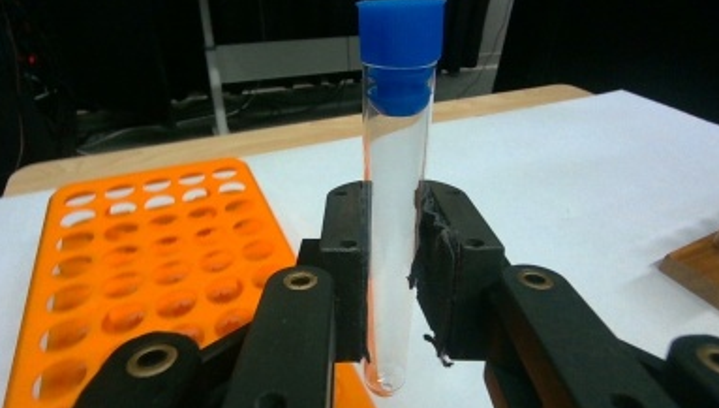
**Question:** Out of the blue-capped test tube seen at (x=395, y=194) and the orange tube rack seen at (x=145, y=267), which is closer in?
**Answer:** The blue-capped test tube.

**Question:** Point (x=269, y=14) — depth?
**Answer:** Approximately 1.819 m.

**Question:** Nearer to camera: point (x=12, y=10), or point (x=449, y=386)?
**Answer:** Point (x=449, y=386) is closer to the camera.

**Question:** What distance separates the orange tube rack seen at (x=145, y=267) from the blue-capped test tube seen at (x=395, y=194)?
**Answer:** Best guess: 0.182 m.

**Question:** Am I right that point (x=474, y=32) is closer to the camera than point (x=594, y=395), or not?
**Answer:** No.

